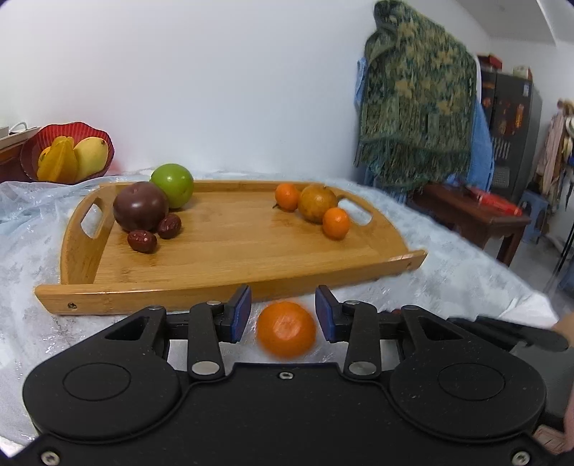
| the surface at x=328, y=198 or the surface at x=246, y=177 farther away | surface at x=246, y=177 |
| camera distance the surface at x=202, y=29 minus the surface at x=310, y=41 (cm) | -11.7 |
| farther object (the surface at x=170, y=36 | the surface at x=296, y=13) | surface at x=296, y=13 |
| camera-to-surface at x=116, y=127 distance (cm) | 53.8 |
